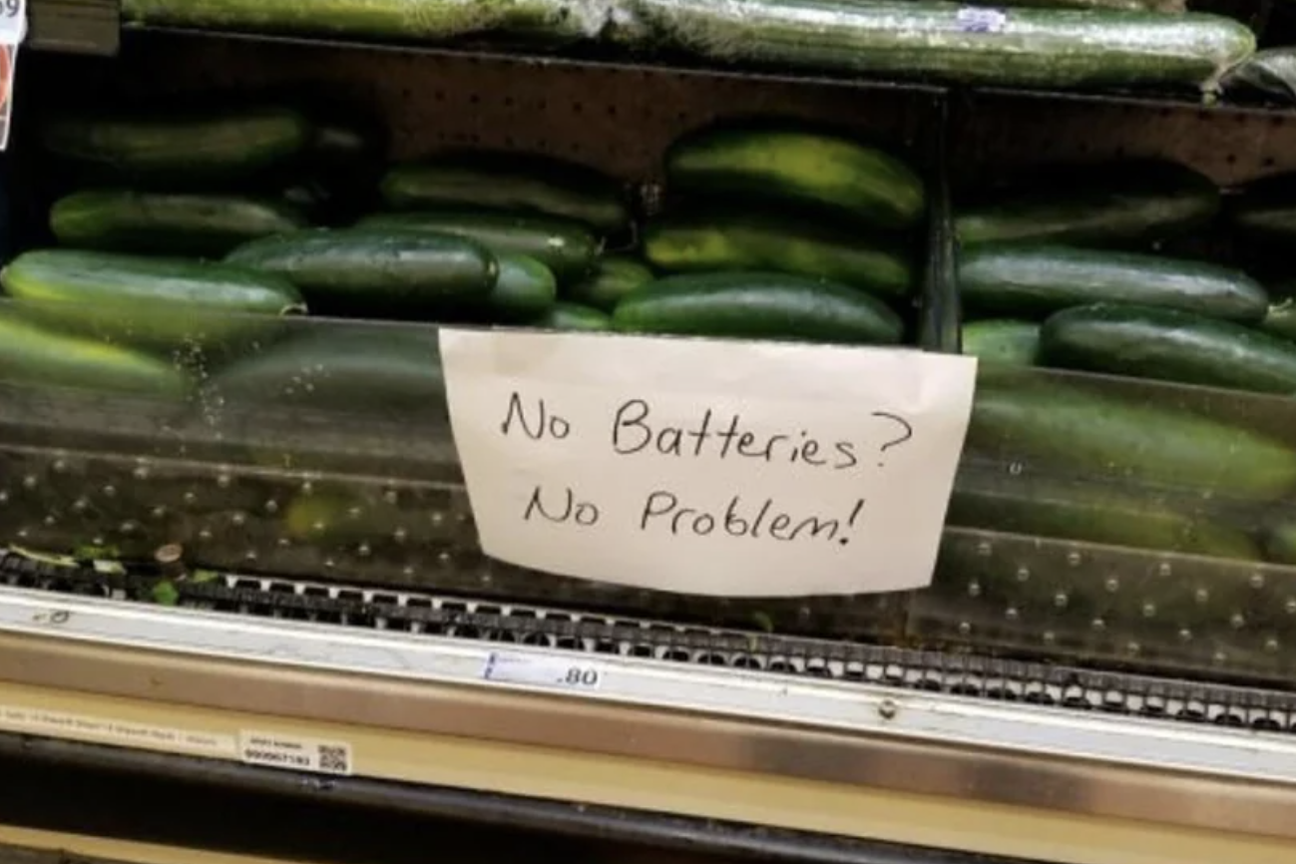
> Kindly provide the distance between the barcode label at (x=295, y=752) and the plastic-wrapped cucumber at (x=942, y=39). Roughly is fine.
About 50 centimeters
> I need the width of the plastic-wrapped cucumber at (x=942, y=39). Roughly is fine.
About 4 centimeters
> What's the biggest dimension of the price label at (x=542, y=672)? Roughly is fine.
About 6 centimeters
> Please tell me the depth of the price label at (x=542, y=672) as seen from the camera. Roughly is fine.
About 111 centimeters
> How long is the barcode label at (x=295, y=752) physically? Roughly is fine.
About 6 centimeters
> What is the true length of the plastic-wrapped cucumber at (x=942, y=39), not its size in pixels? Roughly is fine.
About 33 centimeters
